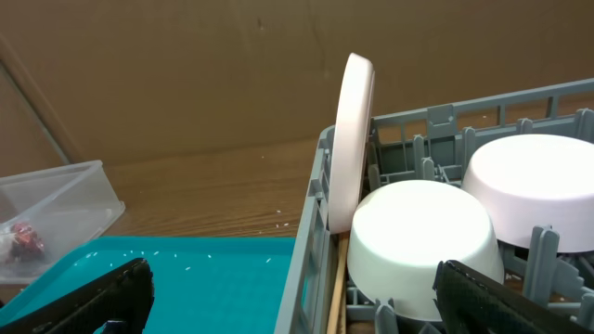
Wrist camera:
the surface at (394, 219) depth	23.1 centimetres
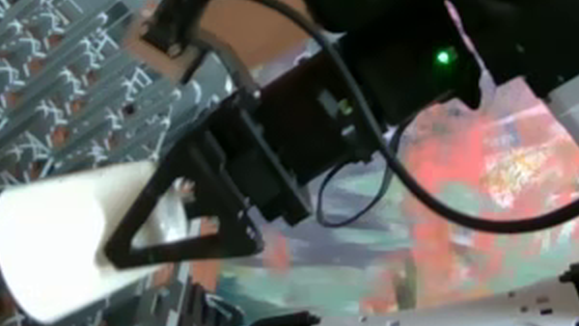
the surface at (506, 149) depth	96.4 centimetres
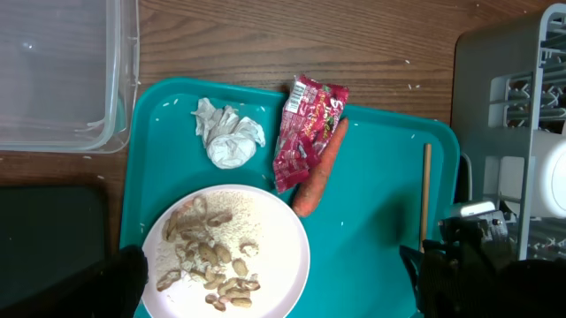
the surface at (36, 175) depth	28.2 centimetres
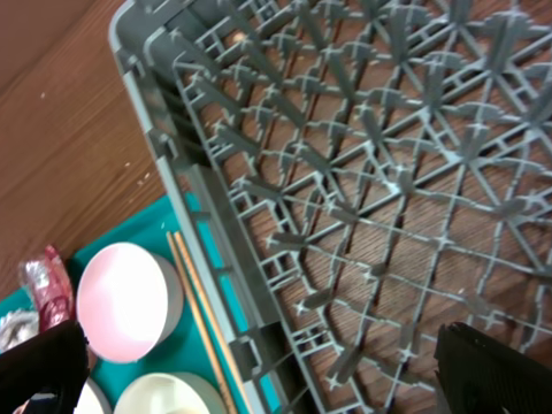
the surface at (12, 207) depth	53.5 centimetres
